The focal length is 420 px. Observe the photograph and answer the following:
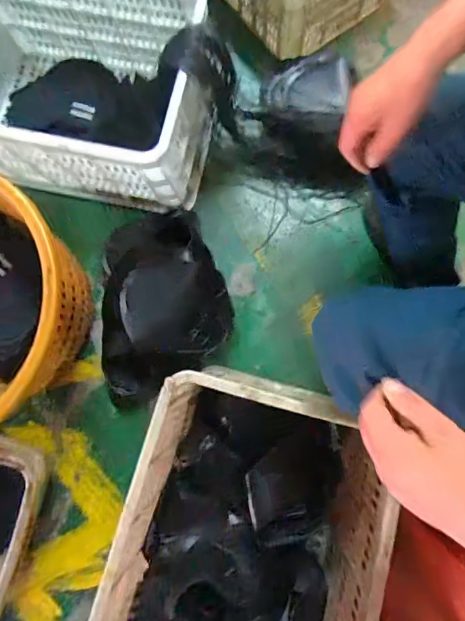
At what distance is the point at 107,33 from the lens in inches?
33.52

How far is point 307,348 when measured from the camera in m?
0.91

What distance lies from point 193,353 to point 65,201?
0.47 metres

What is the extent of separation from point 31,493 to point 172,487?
0.23 metres

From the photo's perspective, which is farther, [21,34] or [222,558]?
[21,34]

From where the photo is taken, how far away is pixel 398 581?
0.58 meters

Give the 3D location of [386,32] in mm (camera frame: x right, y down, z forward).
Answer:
(407, -735, 974)

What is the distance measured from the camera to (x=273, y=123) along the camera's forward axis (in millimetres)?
836

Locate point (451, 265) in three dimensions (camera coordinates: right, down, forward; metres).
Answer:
(0.444, -0.100, 0.799)

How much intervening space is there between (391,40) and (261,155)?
0.53 meters

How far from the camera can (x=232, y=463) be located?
79.7cm

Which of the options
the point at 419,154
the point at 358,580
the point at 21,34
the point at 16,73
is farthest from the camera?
the point at 16,73

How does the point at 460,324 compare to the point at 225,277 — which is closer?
the point at 460,324

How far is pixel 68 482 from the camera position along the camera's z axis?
0.91 metres

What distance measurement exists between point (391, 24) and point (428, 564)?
1168 mm

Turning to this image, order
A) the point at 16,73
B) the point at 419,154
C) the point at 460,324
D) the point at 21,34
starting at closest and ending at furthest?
the point at 460,324
the point at 419,154
the point at 21,34
the point at 16,73

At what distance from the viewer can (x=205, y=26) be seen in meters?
0.68

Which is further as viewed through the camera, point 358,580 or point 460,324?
point 358,580

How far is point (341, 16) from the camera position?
2.907ft

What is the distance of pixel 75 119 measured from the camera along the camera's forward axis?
35.50 inches

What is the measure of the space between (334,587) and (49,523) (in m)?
0.55

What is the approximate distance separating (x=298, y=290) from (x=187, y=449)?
39.1cm

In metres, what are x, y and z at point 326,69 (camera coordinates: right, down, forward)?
(0.203, -0.518, 0.810)
